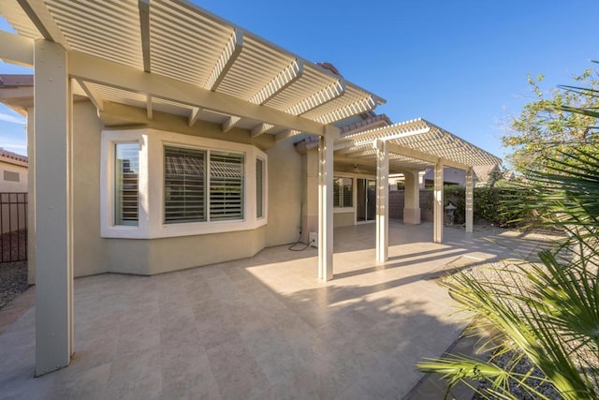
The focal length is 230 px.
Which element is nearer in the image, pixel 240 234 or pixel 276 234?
pixel 240 234

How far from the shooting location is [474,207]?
529 inches

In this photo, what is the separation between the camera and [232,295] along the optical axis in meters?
4.28

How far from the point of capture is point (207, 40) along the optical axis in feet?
8.84

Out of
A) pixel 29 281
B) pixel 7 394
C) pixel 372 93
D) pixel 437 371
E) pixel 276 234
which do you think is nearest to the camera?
pixel 437 371

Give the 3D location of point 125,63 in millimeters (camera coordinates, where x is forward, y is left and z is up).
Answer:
(2963, 2223, 1750)

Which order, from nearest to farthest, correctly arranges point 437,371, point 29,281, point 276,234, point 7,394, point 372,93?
1. point 437,371
2. point 7,394
3. point 372,93
4. point 29,281
5. point 276,234

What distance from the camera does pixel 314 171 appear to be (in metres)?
8.46

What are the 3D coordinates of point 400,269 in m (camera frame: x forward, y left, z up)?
(5.79, -2.52, -1.73)

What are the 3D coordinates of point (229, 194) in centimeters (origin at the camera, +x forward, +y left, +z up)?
(639, 193, 16)

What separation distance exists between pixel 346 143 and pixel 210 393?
594 cm

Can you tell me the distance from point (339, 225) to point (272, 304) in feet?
29.2

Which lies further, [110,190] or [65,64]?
[110,190]

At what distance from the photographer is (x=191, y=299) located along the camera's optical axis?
4.13 meters

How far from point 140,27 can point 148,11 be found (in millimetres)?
274

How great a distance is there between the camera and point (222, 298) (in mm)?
4164

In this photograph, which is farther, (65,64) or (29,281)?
(29,281)

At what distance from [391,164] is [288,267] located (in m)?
8.49

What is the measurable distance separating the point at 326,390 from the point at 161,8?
404 cm

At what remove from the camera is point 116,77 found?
9.71 feet

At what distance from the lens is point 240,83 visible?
3.49 metres

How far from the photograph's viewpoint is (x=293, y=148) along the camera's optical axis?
8453mm

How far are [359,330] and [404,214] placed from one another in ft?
40.9
